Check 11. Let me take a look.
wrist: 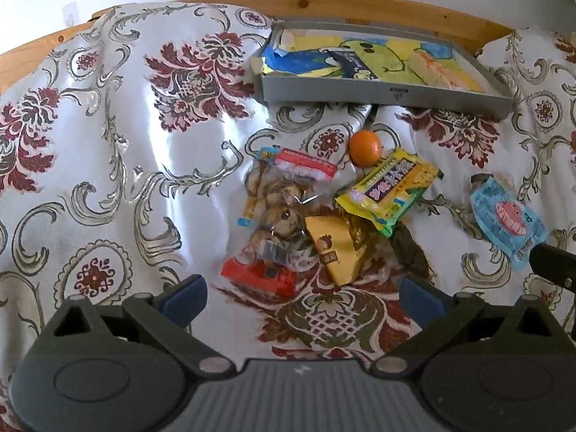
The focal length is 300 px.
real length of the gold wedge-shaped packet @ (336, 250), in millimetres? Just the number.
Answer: 56
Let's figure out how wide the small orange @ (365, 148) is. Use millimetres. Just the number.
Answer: 34
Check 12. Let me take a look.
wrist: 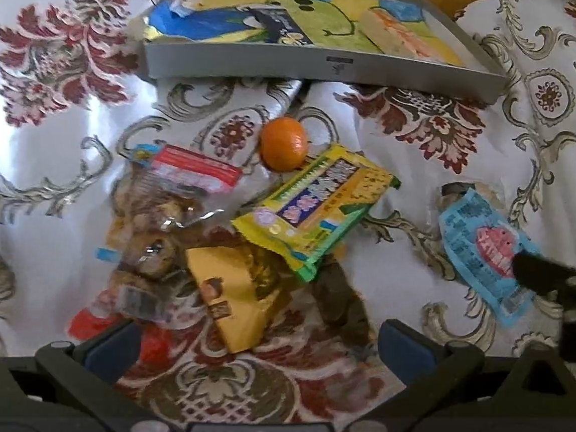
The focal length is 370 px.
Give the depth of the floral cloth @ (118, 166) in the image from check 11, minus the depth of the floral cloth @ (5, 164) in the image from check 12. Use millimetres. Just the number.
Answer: 38
